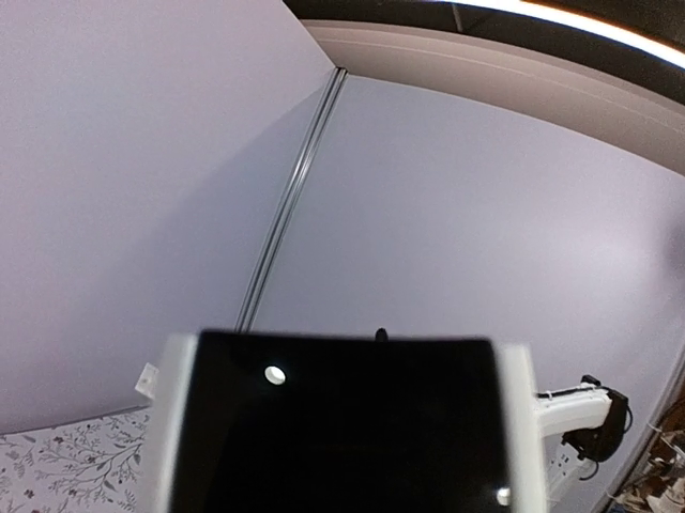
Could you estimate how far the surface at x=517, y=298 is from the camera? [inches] 27.6 in
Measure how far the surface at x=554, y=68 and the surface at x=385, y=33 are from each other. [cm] 125.2 cm
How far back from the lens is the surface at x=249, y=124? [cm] 72.8 cm
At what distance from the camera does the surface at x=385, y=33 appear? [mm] 2394 mm
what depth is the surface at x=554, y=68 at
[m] 1.868 m
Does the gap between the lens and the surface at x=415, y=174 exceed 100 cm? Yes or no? no
